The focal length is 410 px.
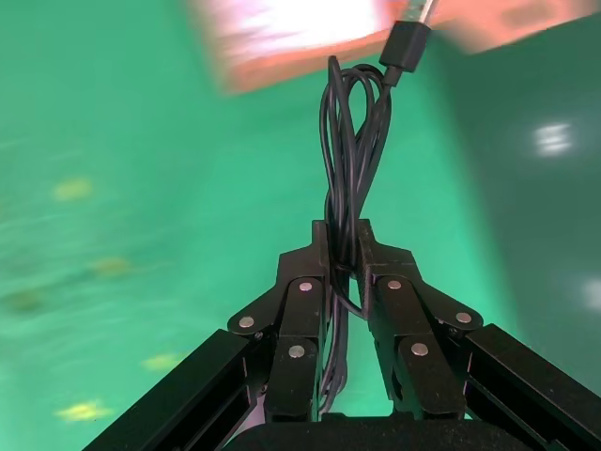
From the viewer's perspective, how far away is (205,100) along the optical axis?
0.34 meters

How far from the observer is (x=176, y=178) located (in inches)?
12.76

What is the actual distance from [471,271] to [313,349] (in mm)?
355

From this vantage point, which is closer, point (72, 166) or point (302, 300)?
point (302, 300)

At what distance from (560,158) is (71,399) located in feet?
1.56

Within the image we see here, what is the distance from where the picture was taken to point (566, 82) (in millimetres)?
399

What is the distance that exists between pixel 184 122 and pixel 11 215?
0.445 ft

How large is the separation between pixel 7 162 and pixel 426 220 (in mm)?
341

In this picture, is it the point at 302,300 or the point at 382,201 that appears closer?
the point at 302,300

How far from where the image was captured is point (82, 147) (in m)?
0.30

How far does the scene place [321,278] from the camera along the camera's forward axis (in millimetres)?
117

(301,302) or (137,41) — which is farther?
(137,41)

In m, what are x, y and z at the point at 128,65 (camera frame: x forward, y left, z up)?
(0.315, 0.130, 0.121)

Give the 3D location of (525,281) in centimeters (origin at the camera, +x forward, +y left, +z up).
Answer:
(40.8, -23.0, -5.7)

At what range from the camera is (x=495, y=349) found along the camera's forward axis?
8.8 centimetres

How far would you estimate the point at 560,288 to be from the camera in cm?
41.2

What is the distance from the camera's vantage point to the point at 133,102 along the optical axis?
315mm
